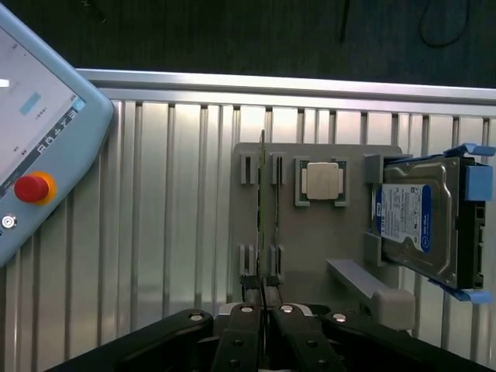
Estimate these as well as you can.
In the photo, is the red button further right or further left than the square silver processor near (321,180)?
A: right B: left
B
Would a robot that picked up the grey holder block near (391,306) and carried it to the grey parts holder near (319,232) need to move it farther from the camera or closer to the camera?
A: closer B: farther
B
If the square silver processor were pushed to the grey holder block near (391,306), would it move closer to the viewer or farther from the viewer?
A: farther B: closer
B
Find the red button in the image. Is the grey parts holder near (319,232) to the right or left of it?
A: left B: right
B
